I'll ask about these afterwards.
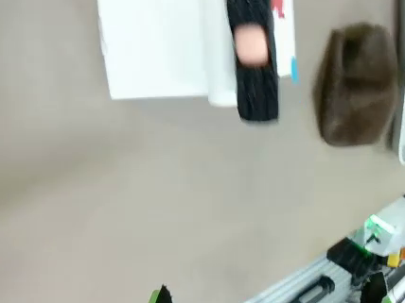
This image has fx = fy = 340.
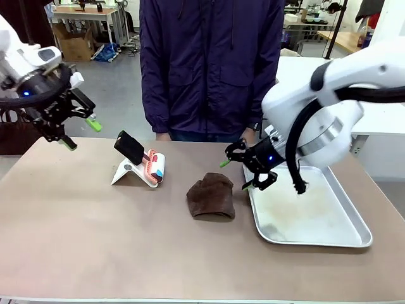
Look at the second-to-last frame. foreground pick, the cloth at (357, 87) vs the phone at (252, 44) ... The phone.
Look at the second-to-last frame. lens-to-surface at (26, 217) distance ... 266 millimetres.
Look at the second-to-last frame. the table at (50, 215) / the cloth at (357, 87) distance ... 367 millimetres.
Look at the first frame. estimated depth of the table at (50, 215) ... 278 millimetres.
